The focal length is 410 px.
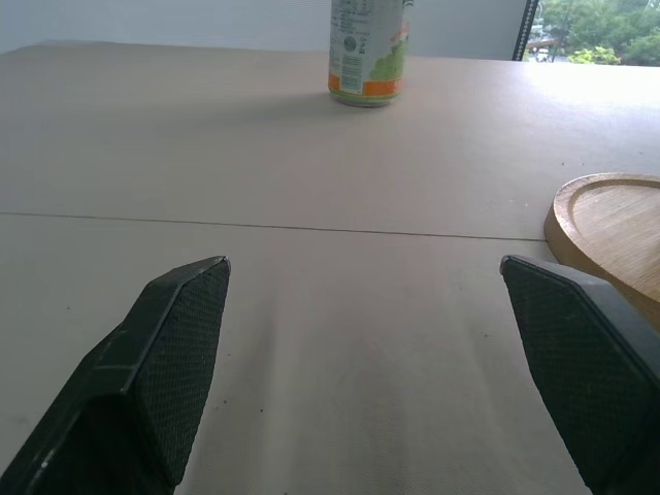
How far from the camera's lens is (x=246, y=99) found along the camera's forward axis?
379 mm

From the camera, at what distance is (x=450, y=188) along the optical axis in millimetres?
245

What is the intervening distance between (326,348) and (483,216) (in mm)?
127

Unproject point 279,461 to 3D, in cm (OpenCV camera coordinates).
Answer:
(-1.4, 5.8, 10.9)

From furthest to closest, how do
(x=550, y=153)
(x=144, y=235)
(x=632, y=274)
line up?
(x=550, y=153) > (x=144, y=235) > (x=632, y=274)

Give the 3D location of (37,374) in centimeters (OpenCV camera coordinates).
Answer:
(-9.3, 4.0, 12.7)

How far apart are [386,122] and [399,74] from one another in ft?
0.132

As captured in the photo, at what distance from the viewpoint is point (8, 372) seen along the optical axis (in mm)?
128

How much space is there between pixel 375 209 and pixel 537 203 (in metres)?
0.096

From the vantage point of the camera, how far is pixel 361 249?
192mm

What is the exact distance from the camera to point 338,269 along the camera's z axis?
0.178 metres

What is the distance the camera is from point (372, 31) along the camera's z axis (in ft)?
1.003

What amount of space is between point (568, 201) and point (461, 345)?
118 millimetres

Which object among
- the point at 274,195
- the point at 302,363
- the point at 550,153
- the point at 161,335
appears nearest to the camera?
the point at 161,335

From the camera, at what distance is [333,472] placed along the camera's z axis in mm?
107

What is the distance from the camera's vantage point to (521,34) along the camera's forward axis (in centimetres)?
62.9

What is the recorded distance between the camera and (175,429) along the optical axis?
0.222 ft

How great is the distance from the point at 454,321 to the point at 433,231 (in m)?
0.064

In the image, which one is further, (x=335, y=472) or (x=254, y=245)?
(x=254, y=245)

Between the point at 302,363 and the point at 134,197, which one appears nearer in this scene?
the point at 302,363

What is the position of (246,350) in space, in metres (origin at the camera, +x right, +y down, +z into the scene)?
(-0.029, 0.035, 0.139)

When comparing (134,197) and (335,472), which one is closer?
(335,472)

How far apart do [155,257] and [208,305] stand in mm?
105
